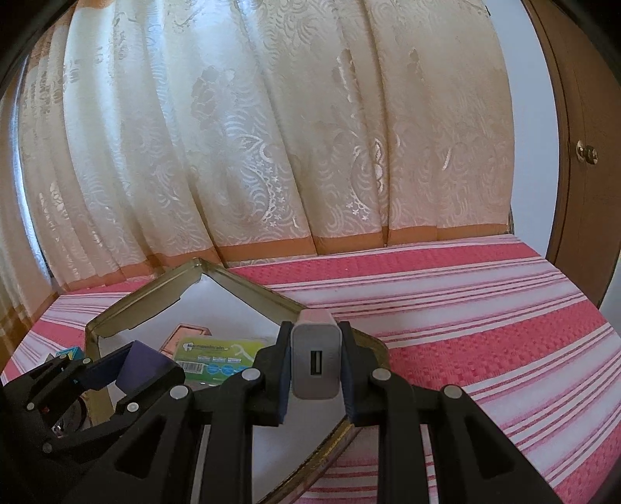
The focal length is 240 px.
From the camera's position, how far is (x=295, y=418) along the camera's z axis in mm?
142

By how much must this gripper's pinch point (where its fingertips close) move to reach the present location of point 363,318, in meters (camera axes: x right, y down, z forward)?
(0.050, 0.017, 0.107)

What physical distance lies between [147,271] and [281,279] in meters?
0.284

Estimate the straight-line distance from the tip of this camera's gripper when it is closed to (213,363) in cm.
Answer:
9.5

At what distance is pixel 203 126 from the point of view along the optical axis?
263mm

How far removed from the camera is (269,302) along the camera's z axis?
0.222m

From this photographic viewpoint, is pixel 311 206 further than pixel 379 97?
Yes

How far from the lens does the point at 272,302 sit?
8.53 inches

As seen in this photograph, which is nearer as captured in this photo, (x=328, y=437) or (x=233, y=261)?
(x=328, y=437)

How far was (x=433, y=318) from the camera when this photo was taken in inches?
8.46

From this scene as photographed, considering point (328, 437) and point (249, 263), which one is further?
point (249, 263)

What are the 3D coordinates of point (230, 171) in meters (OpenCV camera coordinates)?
(-0.113, -0.130, 0.295)

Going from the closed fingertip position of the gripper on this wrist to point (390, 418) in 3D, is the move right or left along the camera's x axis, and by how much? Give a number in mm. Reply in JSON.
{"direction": "right", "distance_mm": 22}

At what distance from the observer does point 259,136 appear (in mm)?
260

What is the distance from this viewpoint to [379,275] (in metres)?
0.295

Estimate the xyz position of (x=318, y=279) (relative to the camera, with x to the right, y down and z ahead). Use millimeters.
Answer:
(7, 17, 311)

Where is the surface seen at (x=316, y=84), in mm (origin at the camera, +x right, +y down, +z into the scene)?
(4, -228, 234)

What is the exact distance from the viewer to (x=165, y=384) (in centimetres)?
10.9

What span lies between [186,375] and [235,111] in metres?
0.294

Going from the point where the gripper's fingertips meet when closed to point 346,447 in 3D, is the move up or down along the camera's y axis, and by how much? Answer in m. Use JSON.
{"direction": "down", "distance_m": 0.083}

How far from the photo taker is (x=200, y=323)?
0.811ft

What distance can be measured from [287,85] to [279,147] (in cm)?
9.2

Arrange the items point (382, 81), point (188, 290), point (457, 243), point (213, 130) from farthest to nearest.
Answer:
point (457, 243) → point (188, 290) → point (213, 130) → point (382, 81)

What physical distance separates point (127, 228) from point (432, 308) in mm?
492

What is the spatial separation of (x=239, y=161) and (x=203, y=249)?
0.155 m

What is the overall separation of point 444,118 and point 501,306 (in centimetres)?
24.8

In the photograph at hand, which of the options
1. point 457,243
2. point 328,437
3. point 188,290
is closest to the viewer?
point 328,437
